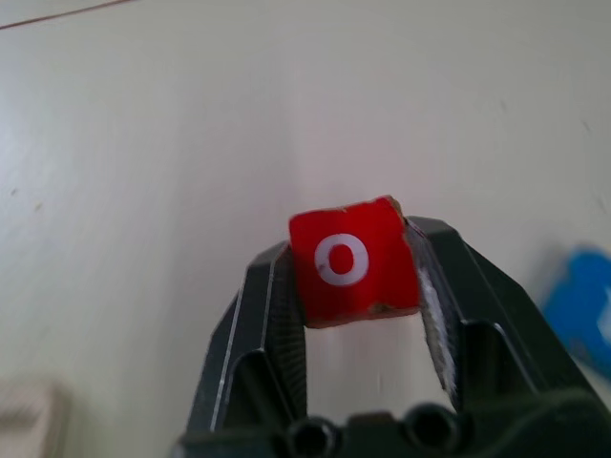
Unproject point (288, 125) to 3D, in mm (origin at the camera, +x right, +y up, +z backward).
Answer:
(-5, 44, -160)

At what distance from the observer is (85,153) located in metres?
0.152

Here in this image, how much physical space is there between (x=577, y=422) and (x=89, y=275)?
0.138 metres

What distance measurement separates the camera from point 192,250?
0.448 ft

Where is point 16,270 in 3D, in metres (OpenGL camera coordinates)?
(-0.100, -0.015, -0.131)

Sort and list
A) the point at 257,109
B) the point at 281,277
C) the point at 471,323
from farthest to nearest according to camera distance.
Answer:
the point at 257,109, the point at 281,277, the point at 471,323

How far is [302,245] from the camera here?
0.101 metres

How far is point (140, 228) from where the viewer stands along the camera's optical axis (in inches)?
5.50

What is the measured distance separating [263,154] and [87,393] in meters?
0.103

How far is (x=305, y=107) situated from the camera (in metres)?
0.164

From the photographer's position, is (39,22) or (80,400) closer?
(80,400)

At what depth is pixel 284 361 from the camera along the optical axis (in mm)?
71

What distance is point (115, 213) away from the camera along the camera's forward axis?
14.2cm

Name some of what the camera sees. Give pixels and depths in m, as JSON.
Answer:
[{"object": "blue tile", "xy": [582, 306], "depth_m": 0.118}]

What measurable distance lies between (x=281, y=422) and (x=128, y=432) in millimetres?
65

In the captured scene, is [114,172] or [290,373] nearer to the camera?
[290,373]

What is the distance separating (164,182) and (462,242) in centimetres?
11.4

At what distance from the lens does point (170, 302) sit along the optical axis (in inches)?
5.04
